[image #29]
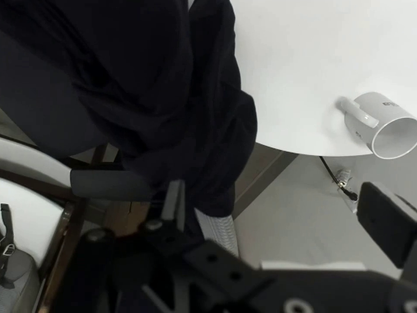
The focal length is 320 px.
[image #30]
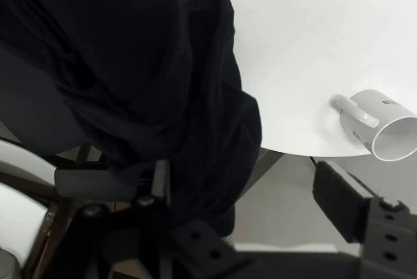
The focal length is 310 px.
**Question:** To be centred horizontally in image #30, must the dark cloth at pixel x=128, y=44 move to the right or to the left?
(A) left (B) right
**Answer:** B

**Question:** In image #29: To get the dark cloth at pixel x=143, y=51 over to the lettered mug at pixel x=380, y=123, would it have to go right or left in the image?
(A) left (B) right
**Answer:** B

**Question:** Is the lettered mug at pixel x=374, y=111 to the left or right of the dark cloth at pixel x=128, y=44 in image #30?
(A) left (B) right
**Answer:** B

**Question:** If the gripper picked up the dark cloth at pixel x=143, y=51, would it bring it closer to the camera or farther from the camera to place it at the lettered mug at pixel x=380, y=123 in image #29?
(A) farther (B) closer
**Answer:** A

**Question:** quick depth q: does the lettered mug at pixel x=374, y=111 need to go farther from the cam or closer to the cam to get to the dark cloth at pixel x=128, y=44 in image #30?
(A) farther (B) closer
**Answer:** B

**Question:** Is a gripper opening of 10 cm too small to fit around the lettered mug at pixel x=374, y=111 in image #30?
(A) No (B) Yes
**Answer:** A

